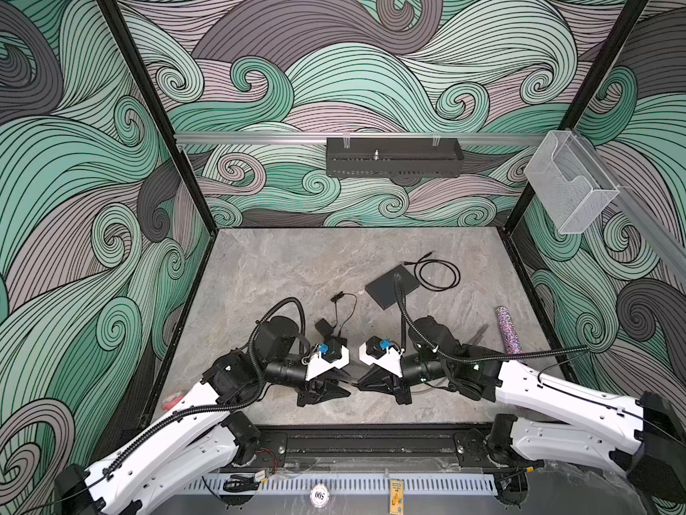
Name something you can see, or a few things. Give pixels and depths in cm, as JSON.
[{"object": "white slotted cable duct", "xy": [474, 482], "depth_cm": 71.2}]
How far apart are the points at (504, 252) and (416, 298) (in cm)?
42.7
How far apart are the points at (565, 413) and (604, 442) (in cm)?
10.2
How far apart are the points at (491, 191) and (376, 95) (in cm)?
60.2
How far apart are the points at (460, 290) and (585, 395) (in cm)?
61.0
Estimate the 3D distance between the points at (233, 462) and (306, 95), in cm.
93.7
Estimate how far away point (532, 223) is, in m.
1.15
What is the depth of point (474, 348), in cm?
56.8
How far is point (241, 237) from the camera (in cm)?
122.4
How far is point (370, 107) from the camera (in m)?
0.93
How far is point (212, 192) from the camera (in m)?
1.16
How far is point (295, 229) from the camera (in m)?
1.26
